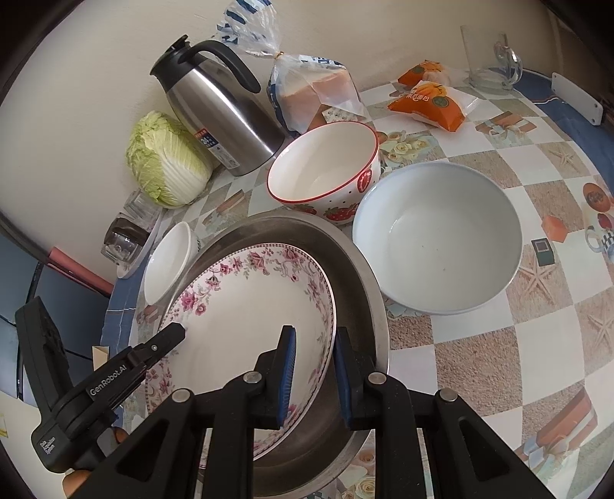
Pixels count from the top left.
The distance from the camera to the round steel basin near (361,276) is 13.0 cm.
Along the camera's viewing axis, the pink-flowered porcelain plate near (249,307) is 19.2 cm out.
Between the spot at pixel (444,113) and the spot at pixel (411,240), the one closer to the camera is the spot at pixel (411,240).
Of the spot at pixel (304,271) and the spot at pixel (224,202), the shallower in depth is the spot at pixel (304,271).
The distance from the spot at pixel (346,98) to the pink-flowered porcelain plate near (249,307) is 29.5 cm.
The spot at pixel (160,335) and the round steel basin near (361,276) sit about 16.8 cm from each other.
